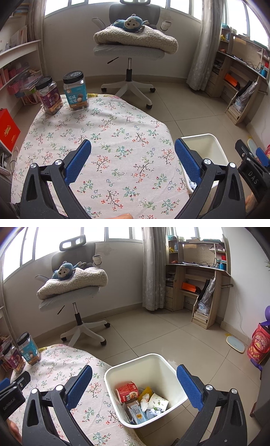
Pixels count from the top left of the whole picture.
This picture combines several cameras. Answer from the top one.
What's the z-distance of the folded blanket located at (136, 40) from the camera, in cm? 50.1cm
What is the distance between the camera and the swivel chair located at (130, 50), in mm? 541mm
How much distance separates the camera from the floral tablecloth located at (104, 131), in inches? 14.1in
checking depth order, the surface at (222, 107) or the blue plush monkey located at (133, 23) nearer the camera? the blue plush monkey located at (133, 23)
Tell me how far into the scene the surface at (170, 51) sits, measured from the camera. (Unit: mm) 557mm
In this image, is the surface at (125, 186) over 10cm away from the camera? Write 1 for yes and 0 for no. 1
